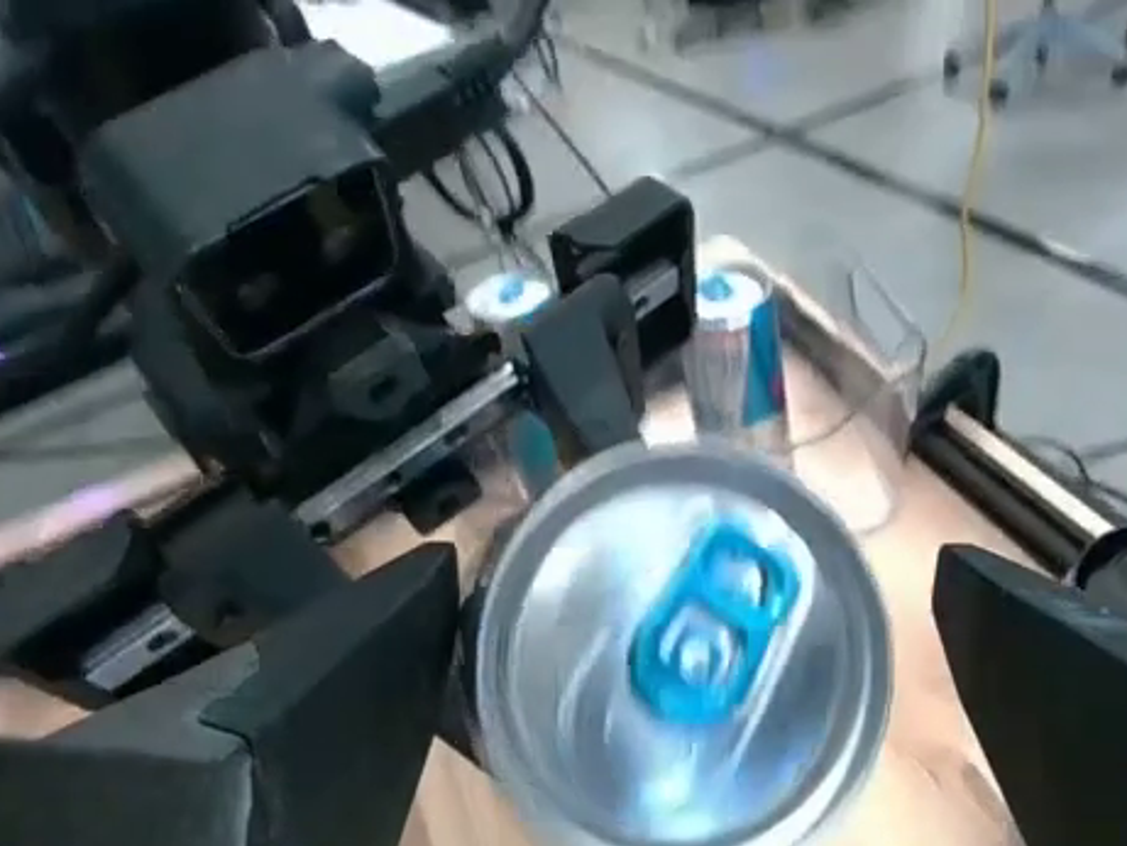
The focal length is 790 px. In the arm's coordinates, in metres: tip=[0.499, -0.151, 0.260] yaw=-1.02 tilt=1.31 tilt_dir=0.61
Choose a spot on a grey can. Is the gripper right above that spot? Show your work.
Grey can: pixel (685, 661)
Going straight down, the gripper lands at: (699, 580)
Offset right in the picture ≈ -0.003 m
Offset up in the picture ≈ -0.015 m
Picture right, in the arm's axes = (cos(yaw), sin(yaw)) = (cos(-1.02), sin(-1.02)) = (0.523, -0.852)
Picture up, in the arm's axes = (-sin(yaw), cos(yaw)) = (0.852, 0.523)
Move = offset right × picture right + offset up × picture up = -0.003 × (0.523, -0.852) + (-0.015) × (0.852, 0.523) = (-0.014, -0.005) m
Target = tip + move = (0.499, -0.151) + (-0.014, -0.005) = (0.485, -0.156) m
Distance to move = √((-0.014)² + (-0.005)²) = 0.015 m
Lined up (within 0.02 m)? 0.015 < 0.02, so yes
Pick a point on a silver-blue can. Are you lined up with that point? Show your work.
Silver-blue can: pixel (734, 363)
Going straight down, the gripper lands at: (699, 580)
Offset right in the picture ≈ 0.016 m
Offset up in the picture ≈ 0.260 m
Picture right, in the arm's axes = (cos(yaw), sin(yaw)) = (cos(-1.02), sin(-1.02)) = (0.523, -0.852)
Picture up, in the arm's axes = (-sin(yaw), cos(yaw)) = (0.852, 0.523)
Move = offset right × picture right + offset up × picture up = 0.016 × (0.523, -0.852) + 0.260 × (0.852, 0.523) = (0.230, 0.122) m
Target = tip + move = (0.499, -0.151) + (0.230, 0.122) = (0.729, -0.029) m
Distance to move = √(0.230² + 0.122²) = 0.260 m
Lined up (within 0.02 m)? 0.260 ≥ 0.02, so no
